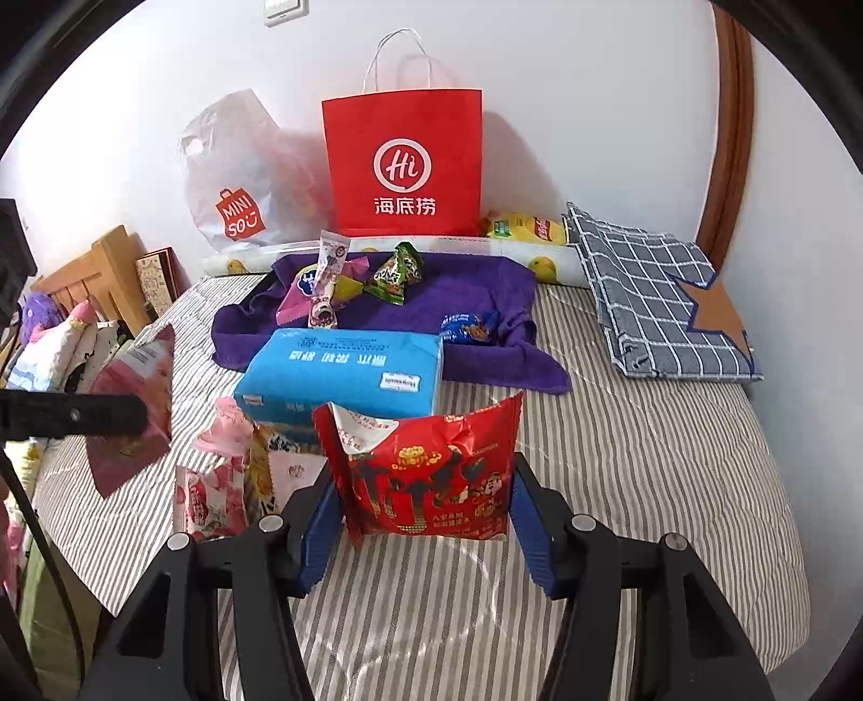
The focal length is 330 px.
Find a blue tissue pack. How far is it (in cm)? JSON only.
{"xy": [346, 367], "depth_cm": 23.5}
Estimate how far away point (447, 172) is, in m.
0.398
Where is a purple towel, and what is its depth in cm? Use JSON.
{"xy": [477, 286], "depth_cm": 42.4}
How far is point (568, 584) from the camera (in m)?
0.059
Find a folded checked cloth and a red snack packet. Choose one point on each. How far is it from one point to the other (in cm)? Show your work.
Folded checked cloth: at (658, 302), depth: about 34.7 cm
Red snack packet: at (432, 475), depth: about 8.8 cm
Offset across the image: about 32.4 cm
Depth offset = 34.7 - 8.8 = 25.9 cm
Total distance = sqrt(offset across the image^2 + depth offset^2) = sqrt(32.4^2 + 25.9^2) = 41.5 cm
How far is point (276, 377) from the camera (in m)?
0.231
